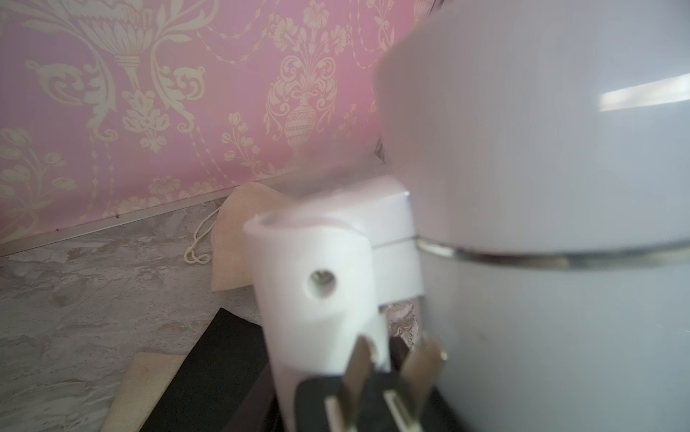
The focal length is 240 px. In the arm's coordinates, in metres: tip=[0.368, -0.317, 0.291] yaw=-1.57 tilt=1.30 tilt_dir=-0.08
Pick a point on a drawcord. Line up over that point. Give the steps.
Drawcord: at (205, 258)
Where the gripper would land: (342, 349)
Error right in the image ≈ -0.156 m
Error up in the image ≈ 0.210 m
Image right, in the arm's axes = (cos(yaw), sin(yaw)) = (cos(-1.57), sin(-1.57)) = (0.001, -1.000)
Image up, in the arm's axes = (-sin(yaw), cos(yaw)) = (1.000, 0.001)
Move = error right × image right + error up × image up = -0.156 × (0.001, -1.000) + 0.210 × (1.000, 0.001) = (0.210, 0.156) m
New position = tip + move = (0.368, -0.317) + (0.210, 0.156) = (0.578, -0.161) m
Length of the move = √(0.210² + 0.156²) = 0.262 m
Lined up to begin with (within 0.02 m)? 0.262 ≥ 0.02, so no
